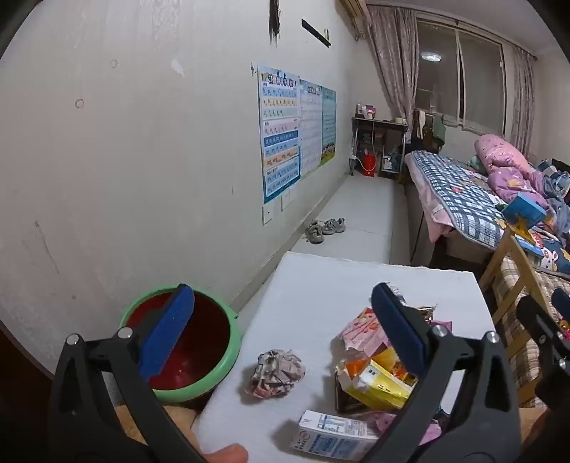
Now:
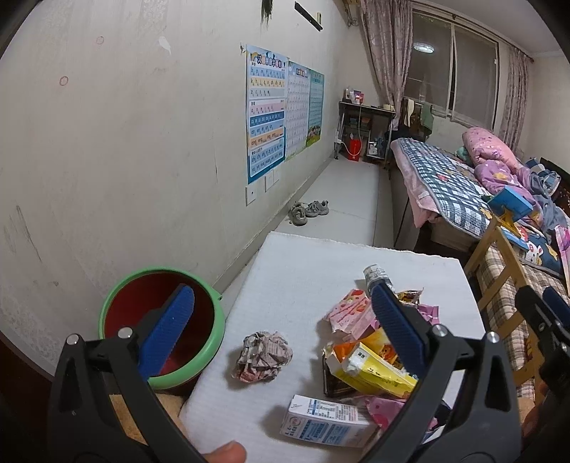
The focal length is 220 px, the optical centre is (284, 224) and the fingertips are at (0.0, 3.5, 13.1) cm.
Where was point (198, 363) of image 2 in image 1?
[213, 378]
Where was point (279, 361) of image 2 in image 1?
[292, 378]
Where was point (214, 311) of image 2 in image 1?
[230, 329]
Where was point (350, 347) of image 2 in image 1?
[362, 365]
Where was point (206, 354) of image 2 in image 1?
[221, 370]
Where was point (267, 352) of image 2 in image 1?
[280, 369]
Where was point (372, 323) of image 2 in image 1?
[385, 341]
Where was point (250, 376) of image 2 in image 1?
[264, 392]
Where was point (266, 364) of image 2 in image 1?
[279, 381]
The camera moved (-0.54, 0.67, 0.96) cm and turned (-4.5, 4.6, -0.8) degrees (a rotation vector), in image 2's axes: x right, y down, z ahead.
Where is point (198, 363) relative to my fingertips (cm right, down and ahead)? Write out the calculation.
In image 1: (213, 378)
Lens distortion: too large to triangulate
Depth ≈ 24.2 cm
Right of the camera ≈ -11.8 cm
Down from the camera ≈ 19.3 cm
From the fingertips = (right, down, depth) - fingertips = (-11.8, 19.3, 24.2) - (0.0, 3.5, 13.1) = (-11.8, 15.8, 11.1) cm
Is that point where the fingertips would close? no
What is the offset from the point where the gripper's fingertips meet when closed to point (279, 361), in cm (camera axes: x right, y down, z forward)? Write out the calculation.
In image 1: (292, 378)
Lens distortion: too large to triangulate
Depth ≈ 24.9 cm
Right of the camera ≈ -0.6 cm
Down from the camera ≈ 18.1 cm
From the fingertips = (right, down, depth) - fingertips = (-0.6, 18.1, 24.9) - (0.0, 3.5, 13.1) = (-0.6, 14.6, 11.8) cm
Is that point where the fingertips would close? no
